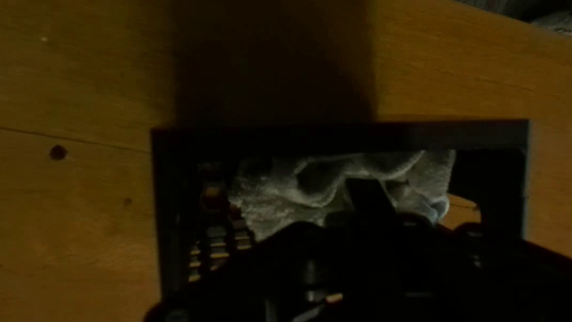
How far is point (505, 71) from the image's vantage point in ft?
0.939

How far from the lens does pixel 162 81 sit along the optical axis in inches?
9.44

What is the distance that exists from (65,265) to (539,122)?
34.6 cm

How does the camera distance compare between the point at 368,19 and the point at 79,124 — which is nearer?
the point at 79,124

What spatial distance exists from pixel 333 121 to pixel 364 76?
0.037 metres

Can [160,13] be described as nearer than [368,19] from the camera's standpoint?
Yes

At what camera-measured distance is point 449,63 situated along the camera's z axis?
276mm

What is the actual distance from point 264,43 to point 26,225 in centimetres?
18.0

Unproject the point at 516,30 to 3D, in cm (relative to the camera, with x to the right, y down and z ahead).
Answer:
(16.8, -9.6, 28.3)

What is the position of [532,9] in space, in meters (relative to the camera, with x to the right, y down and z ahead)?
(0.847, -0.519, 1.326)

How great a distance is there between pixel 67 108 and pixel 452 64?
252mm

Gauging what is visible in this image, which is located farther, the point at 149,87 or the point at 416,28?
the point at 416,28

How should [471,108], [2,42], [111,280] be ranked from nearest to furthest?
[2,42], [111,280], [471,108]

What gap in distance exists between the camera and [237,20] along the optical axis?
0.244m

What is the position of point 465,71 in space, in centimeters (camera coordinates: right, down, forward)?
(12.9, -6.5, 28.0)

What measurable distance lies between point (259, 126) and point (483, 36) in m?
0.174

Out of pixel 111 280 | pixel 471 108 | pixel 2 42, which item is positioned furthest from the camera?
pixel 471 108

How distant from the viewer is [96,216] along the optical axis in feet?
0.798

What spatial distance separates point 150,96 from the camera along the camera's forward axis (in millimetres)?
239

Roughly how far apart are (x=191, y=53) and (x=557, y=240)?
317mm

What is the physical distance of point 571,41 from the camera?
29.4 centimetres

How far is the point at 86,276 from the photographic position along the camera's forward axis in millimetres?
247

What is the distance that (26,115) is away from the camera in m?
0.227
